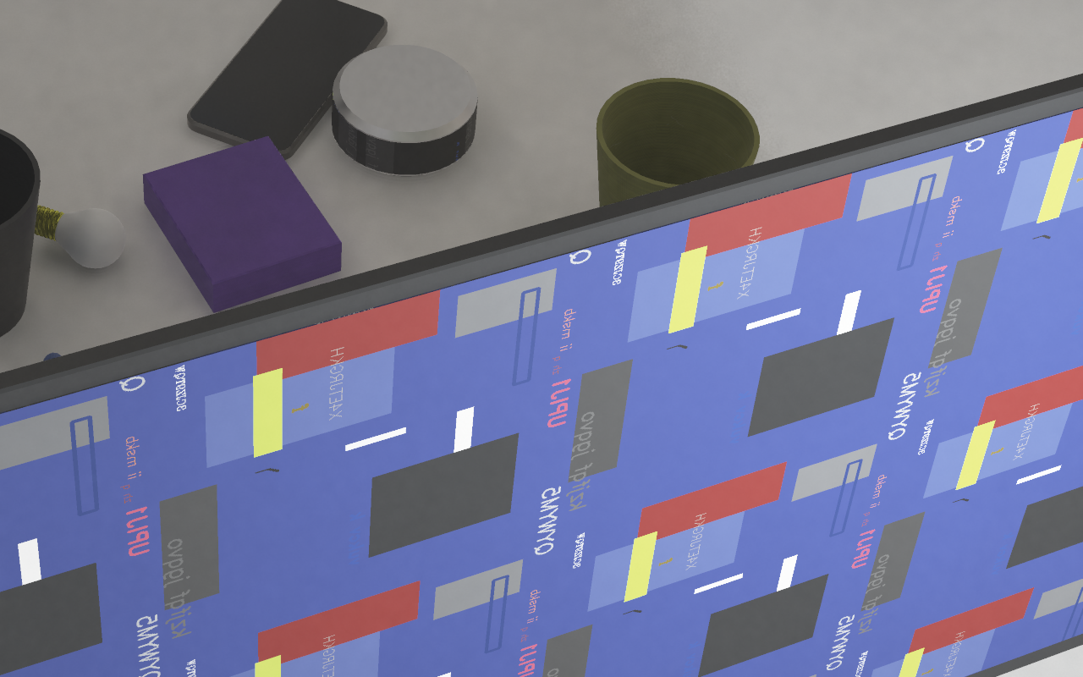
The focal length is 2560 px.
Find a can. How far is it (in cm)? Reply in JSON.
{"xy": [404, 110], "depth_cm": 148.5}
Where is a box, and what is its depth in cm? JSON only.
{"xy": [242, 223], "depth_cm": 142.7}
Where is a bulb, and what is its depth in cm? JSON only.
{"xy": [84, 234], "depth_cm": 140.4}
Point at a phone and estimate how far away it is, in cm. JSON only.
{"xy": [285, 74], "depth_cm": 153.9}
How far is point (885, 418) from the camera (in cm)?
97.6
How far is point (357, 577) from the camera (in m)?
0.896
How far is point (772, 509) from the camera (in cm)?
98.6
